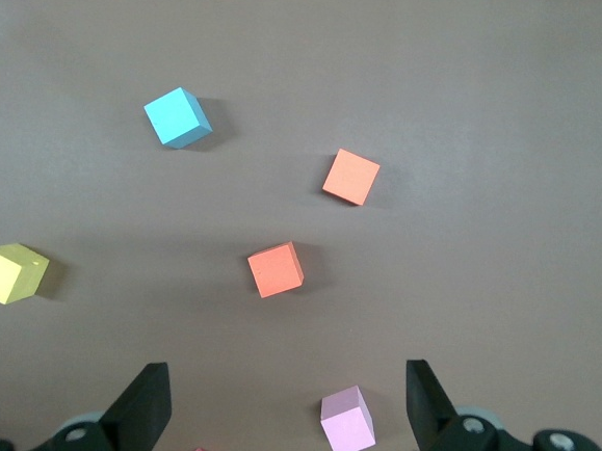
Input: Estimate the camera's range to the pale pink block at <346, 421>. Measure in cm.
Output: 55.9 cm from the camera.
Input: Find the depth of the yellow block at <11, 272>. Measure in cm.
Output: About 58.5 cm.
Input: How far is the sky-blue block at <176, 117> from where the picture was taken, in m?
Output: 0.551 m, roughly.
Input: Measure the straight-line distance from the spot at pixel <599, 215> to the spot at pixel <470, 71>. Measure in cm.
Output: I get 28.6 cm.
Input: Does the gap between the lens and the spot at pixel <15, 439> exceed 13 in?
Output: Yes.
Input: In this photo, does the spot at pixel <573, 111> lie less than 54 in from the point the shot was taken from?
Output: Yes.
